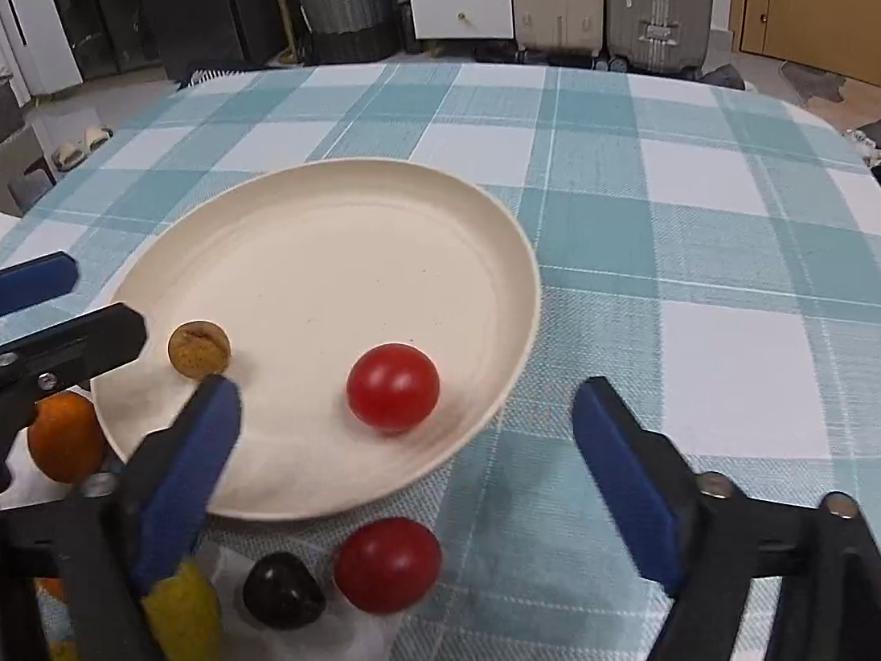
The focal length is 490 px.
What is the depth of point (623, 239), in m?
0.253
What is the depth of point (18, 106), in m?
1.379
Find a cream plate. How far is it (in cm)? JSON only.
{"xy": [350, 224], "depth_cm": 28.1}
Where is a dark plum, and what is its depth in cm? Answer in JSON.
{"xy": [283, 590], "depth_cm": 12.5}
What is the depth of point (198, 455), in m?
0.095
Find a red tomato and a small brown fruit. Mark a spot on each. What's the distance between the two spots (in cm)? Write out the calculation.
Red tomato: at (391, 387), depth ≈ 16.7 cm
Small brown fruit: at (198, 348), depth ≈ 20.2 cm
Difference in the image plane ≈ 8.7 cm
Depth difference = 20.2 − 16.7 = 3.5 cm
Distance = √(difference in the image plane² + depth difference²) = √(8.7² + 3.5²) = 9.4 cm
